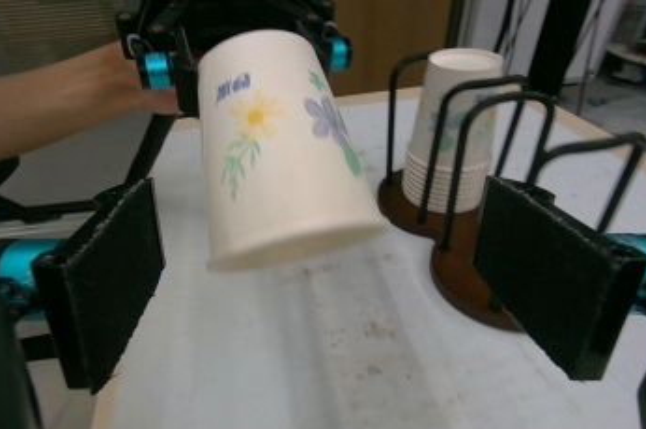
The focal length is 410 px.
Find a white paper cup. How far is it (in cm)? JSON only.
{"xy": [292, 206], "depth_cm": 12.4}
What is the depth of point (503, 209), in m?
0.092
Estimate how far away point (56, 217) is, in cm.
164.6
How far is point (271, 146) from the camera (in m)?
0.132
